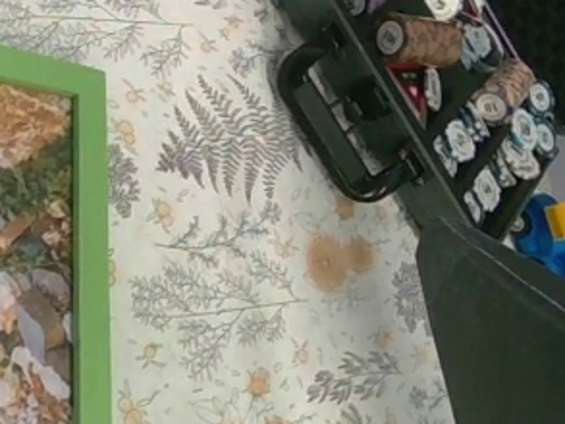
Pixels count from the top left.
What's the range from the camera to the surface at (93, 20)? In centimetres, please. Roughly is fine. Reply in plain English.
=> The depth of the surface at (93, 20) is 55cm.
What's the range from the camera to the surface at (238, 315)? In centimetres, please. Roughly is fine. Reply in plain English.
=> The depth of the surface at (238, 315) is 58cm.
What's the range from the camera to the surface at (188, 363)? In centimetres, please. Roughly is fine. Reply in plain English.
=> The depth of the surface at (188, 363) is 54cm.
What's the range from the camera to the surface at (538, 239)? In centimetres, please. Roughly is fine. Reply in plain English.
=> The depth of the surface at (538, 239) is 83cm.
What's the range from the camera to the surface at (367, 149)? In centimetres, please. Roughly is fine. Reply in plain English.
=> The depth of the surface at (367, 149) is 69cm.
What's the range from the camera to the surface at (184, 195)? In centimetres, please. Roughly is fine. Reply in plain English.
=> The depth of the surface at (184, 195) is 57cm.
